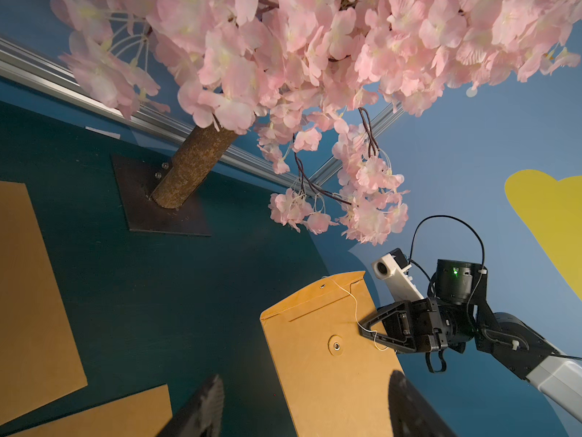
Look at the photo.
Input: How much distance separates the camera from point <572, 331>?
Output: 48.5 cm.
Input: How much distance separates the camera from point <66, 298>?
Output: 27.4 cm.
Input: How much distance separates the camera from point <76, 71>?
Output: 18.4 cm.
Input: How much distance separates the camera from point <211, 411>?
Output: 7.5 cm.
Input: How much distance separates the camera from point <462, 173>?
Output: 63.8 cm.
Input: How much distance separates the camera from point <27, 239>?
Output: 28.0 cm.
